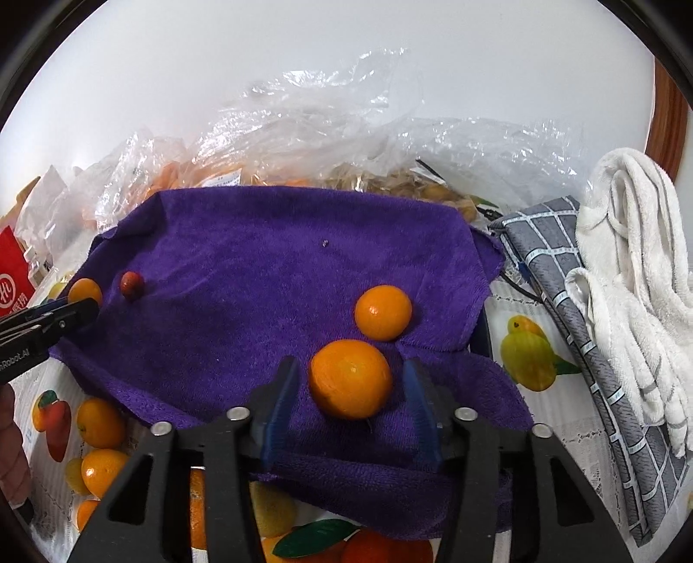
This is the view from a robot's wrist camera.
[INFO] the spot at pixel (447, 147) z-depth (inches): 7
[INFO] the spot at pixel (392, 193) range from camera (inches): 9
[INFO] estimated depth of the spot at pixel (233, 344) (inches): 6
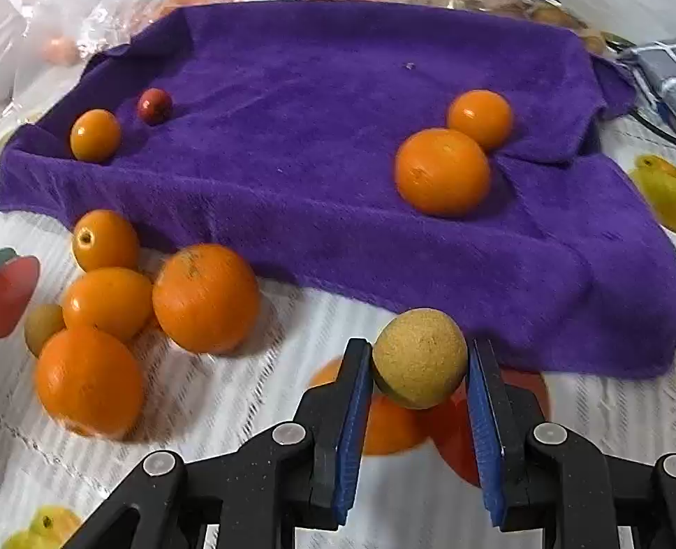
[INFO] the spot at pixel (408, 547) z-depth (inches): 4
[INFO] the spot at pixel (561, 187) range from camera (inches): 7
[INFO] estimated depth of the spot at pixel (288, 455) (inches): 3
